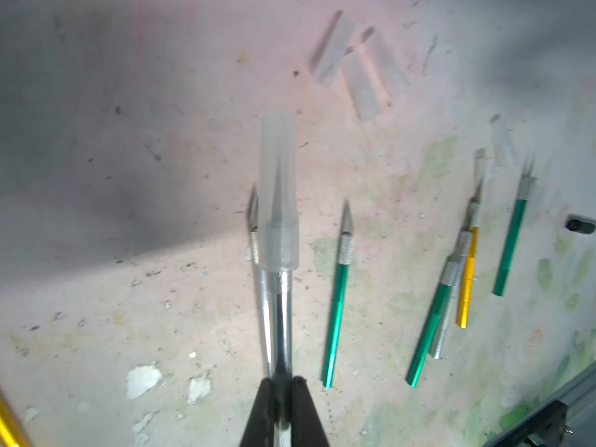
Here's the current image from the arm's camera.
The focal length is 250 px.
Operator: Along the optical axis, what's the offset from the silver carving knife at (280, 317) to the surface at (350, 69)? Measure in metres.
Robot: 0.089 m.
Operator: Along the optical axis, what's the offset from the surface at (405, 109) to the surface at (410, 352)? Measure in metres.
Robot: 0.039 m.
Operator: Along the optical axis, what's the offset from the surface at (276, 356) to the surface at (328, 132)? Measure in metres.
Robot: 0.086 m.
Operator: the camera and the surface at (270, 25) less than 0.2 m apart? Answer yes or no.
Robot: Yes.
Operator: Is the surface at (16, 323) in excess of 0.06 m from the lens? Answer yes or no.
Robot: Yes.
